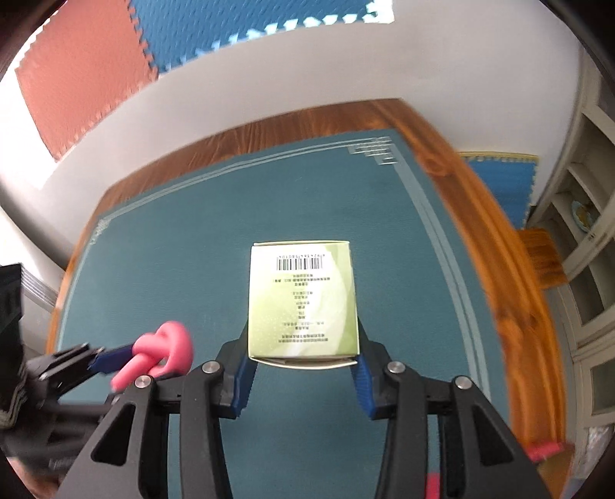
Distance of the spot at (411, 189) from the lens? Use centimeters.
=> I'd estimate 28.9 centimeters.
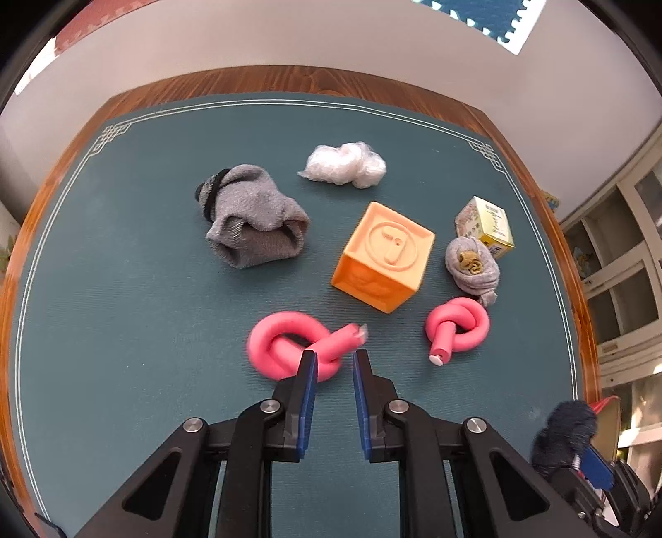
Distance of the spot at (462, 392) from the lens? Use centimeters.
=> I'd estimate 19.2 centimeters.
